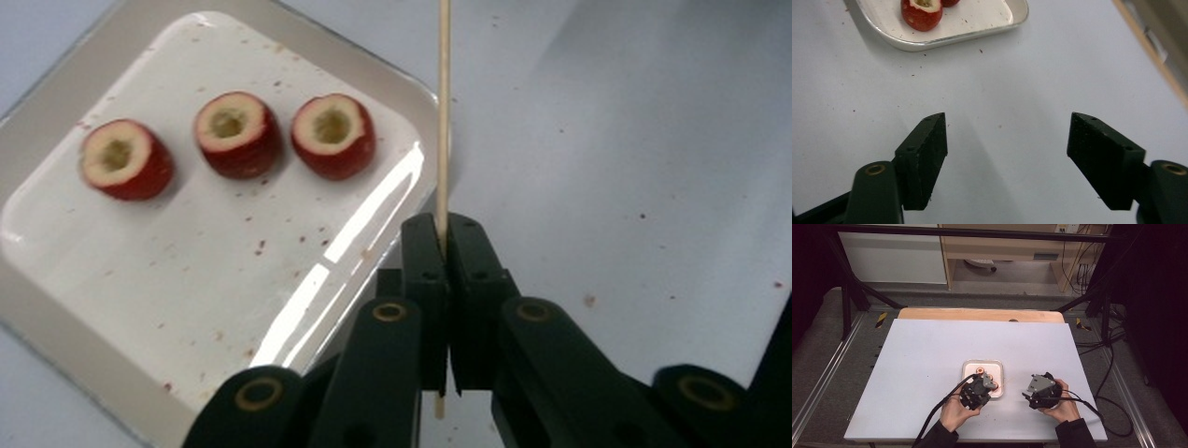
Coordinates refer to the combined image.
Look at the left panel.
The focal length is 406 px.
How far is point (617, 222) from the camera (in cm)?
15.3
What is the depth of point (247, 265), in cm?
15.1
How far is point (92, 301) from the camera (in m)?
0.150
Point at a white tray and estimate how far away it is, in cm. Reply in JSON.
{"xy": [55, 309], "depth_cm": 14.8}
